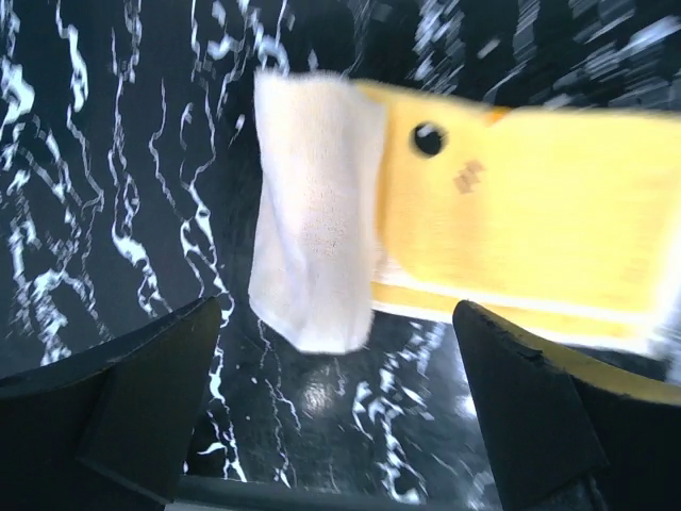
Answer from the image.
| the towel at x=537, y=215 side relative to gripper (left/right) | right |
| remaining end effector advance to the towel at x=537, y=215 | 8.8 centimeters |
